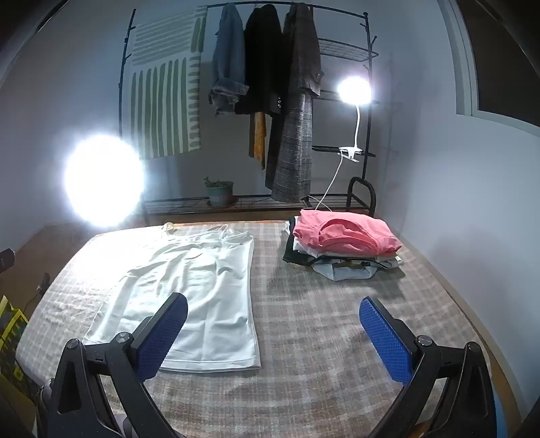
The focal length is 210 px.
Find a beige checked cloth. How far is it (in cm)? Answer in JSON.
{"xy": [321, 380], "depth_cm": 23.4}
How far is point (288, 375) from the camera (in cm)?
24.6
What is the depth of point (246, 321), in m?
0.330
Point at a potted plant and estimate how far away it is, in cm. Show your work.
Position in the image: (220, 190)
Endpoints: (207, 192), (232, 190)
Size in pixels = √((232 − 207)² + (192 − 190)²) = 25 px
Real size ≈ 13.1 cm
Distance = focal length × real size ÷ size in pixels = 210 × 13.1 ÷ 25 = 110.0 cm
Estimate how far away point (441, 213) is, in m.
0.818
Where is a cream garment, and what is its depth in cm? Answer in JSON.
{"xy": [207, 267], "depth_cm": 45.7}
